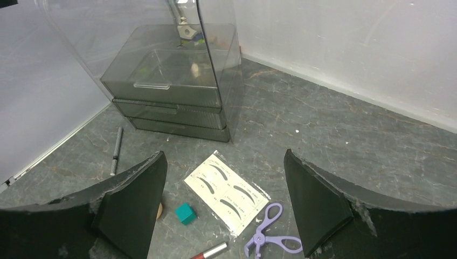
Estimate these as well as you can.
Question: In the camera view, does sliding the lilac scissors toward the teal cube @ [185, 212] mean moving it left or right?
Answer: left

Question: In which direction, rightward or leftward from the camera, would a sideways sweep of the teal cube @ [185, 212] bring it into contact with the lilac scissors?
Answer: rightward

